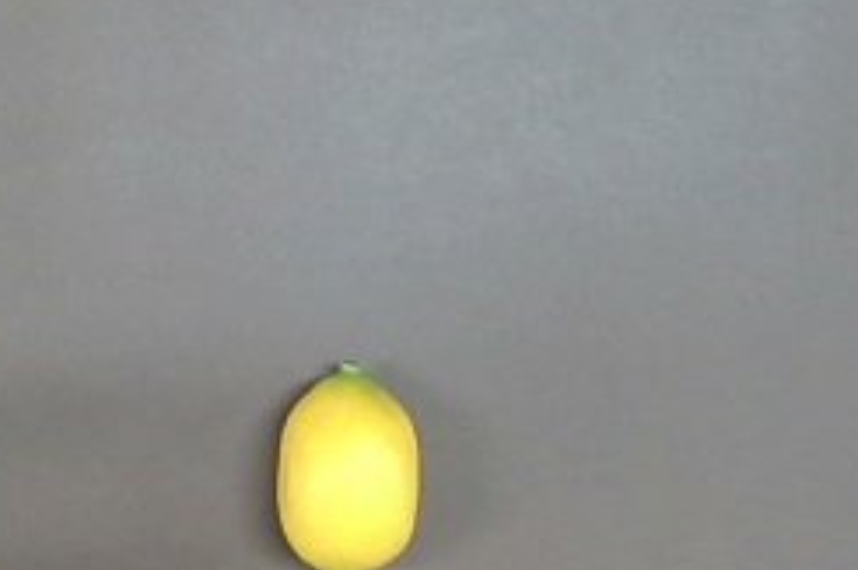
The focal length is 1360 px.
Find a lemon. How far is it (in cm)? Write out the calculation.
Location: (344, 438)
Edges: (278, 473), (418, 473)
Size in pixels = 418 - 278 = 140 px
Real size: about 5.8 cm
Depth = focal length * real size / size in pixels = 1360 * 5.8 / 140 = 56.3 cm
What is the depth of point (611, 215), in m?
0.601
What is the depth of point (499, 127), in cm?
59.5
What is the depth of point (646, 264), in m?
0.604
